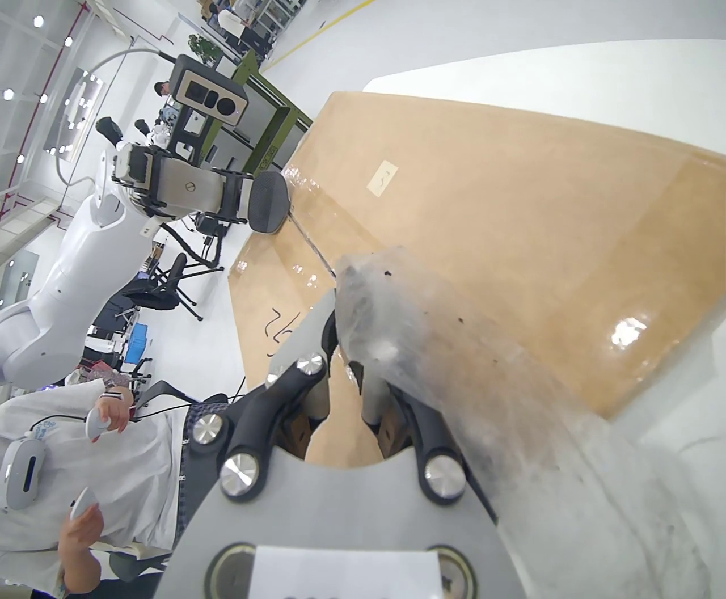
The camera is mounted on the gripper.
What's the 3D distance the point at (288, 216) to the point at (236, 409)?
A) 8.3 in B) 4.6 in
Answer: A
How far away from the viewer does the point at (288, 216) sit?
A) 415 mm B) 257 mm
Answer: B
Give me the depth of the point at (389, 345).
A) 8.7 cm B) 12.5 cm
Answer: A
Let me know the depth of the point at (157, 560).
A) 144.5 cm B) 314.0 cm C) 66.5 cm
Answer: C
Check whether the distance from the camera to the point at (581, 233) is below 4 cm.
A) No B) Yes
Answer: A
